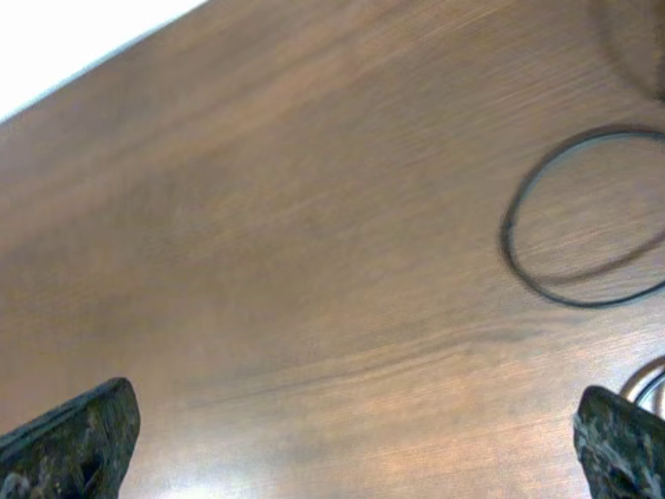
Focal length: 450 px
**Question:** What depth does the camera see point (68,60) at?
**Answer:** 50.3 cm

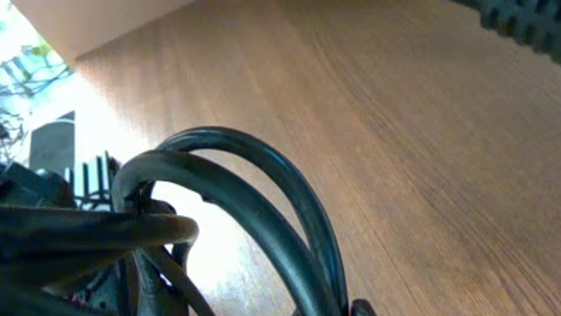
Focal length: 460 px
**Question:** What depth does the camera see point (33,138) at?
**Answer:** 248.5 cm

